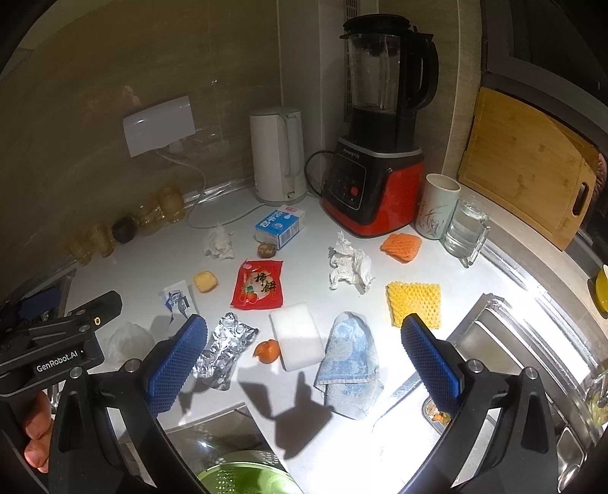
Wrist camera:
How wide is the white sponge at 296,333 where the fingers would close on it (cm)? Close to 6.0 centimeters.
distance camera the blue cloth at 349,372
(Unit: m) 0.273 meters, roughly.
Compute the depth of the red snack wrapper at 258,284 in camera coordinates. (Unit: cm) Around 41.4 centimeters.
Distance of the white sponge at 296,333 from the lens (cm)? 32.5 centimeters, roughly.
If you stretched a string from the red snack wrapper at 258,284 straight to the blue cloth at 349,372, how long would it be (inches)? Somewhere around 8.8 inches.
